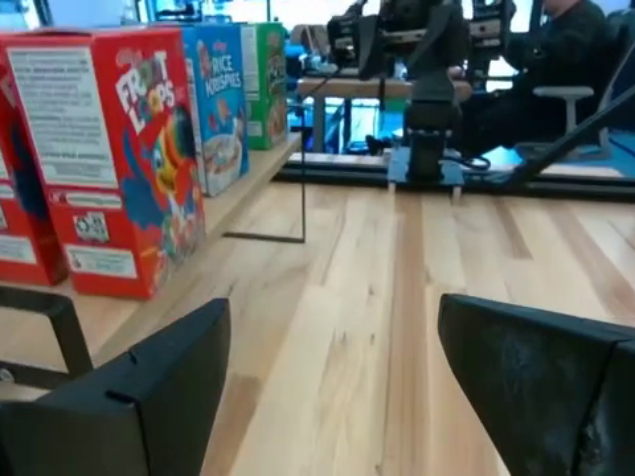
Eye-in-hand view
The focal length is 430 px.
Q: left/right + up/down from the tool axis to the red boxes at column 91, row 159
Use metres. No need to be exact. Just the number. Use signs: + is right and up.
A: -0.09, +0.03
Q: Would the hand remain short of the red boxes at column 91, row 159 following a 0.05 meters forward move along its axis? (yes/no)
A: yes
